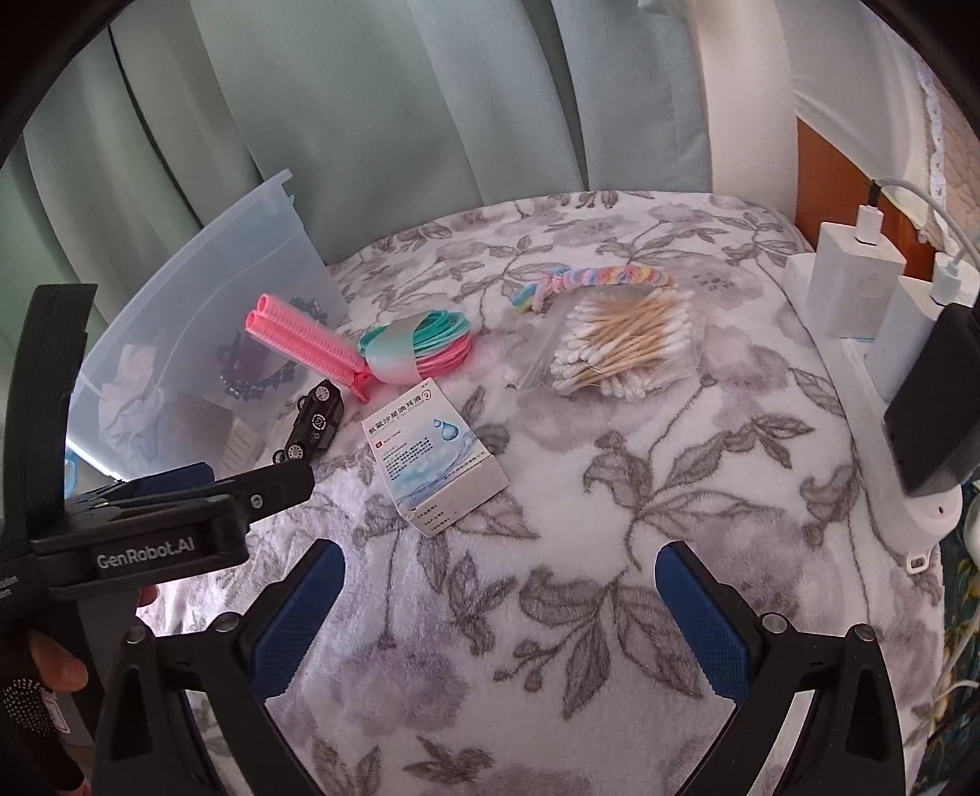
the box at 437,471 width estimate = 4.5 centimetres.
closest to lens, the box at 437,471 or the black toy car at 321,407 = The box.
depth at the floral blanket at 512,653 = 12.8 centimetres.
